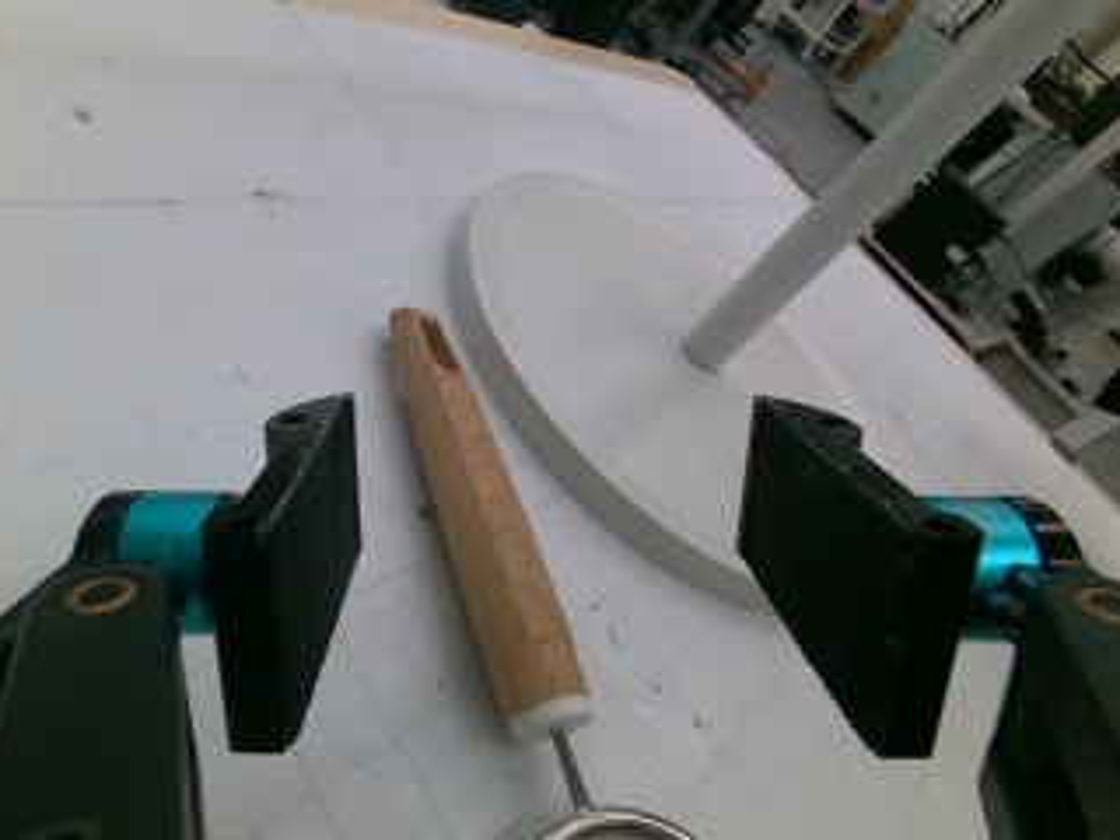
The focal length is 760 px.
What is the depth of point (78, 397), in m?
0.164
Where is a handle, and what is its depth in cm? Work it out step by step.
Location: (519, 621)
Opposite edges: (447, 532), (520, 507)
Span in the image = sqrt((520 - 447)**2 + (532 - 507)**2) = 77 px
True span ~ 1.8 cm
Depth = focal length * true span / span in the image = 760 * 1.8 / 77 = 17.8 cm
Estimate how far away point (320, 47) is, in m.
0.323
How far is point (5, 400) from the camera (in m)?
0.155
